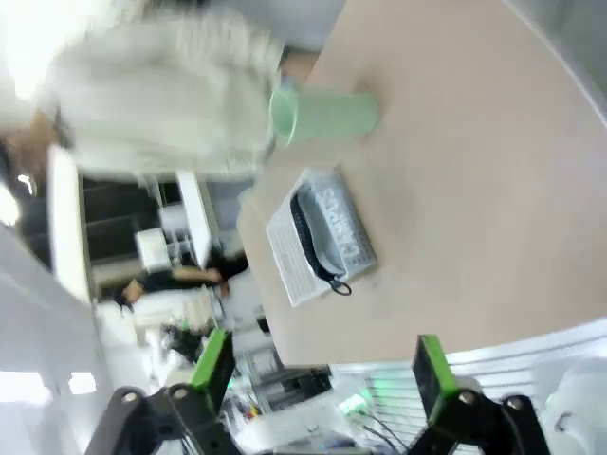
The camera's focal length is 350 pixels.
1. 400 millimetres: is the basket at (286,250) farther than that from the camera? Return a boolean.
True
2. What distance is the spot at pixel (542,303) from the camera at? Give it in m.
About 0.321 metres.
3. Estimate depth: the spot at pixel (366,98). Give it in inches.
About 18.9 inches.
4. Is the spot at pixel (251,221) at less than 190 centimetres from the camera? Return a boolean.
True
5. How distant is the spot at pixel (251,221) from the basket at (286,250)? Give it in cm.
About 30.5 centimetres.
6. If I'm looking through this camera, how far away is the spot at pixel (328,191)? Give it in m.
About 0.574 metres.
